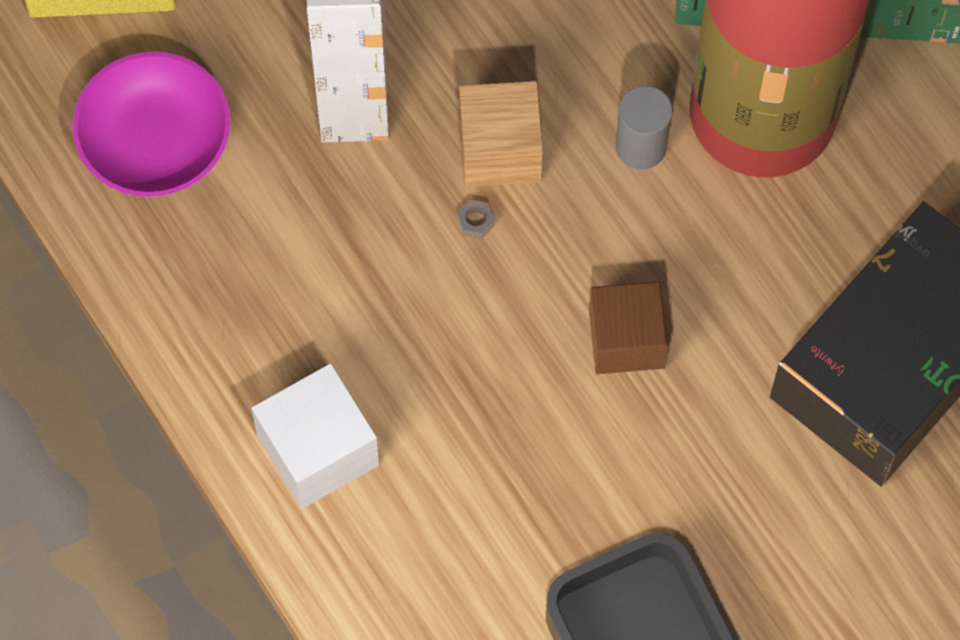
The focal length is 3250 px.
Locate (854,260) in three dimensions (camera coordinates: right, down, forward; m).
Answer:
(0.218, -0.035, 1.889)

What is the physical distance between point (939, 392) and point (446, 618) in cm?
30.1

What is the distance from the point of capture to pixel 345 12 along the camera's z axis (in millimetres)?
1748

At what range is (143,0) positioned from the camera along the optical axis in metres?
1.93

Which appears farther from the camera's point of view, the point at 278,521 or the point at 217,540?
the point at 217,540

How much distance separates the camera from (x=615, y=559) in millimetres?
1795

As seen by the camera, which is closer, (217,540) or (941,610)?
(941,610)

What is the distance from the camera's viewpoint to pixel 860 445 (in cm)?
181.2

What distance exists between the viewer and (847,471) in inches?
72.64

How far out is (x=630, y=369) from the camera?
1.86 meters

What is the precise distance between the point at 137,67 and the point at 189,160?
6.4 centimetres

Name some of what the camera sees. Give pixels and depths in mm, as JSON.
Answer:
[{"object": "nut", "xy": [479, 209], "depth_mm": 1893}, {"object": "box", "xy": [883, 351], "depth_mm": 1806}]

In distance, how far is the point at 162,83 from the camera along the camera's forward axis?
191.8 cm

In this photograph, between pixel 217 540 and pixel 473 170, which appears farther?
pixel 217 540

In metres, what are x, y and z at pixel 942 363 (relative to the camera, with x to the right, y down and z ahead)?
(0.257, 0.024, 1.803)

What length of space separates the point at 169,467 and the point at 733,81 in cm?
86.0

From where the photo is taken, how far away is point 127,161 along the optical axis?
1905 millimetres

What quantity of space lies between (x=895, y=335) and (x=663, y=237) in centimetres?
16.1
